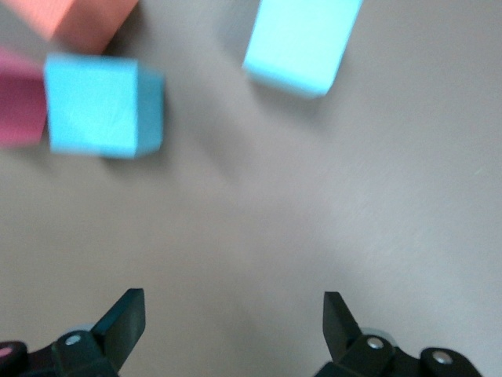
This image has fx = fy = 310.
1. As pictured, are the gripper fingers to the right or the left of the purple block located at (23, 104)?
right
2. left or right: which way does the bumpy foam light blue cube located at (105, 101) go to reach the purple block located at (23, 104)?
left
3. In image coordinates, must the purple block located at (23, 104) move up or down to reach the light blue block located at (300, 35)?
up
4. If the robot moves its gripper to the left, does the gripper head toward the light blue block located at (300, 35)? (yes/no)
No
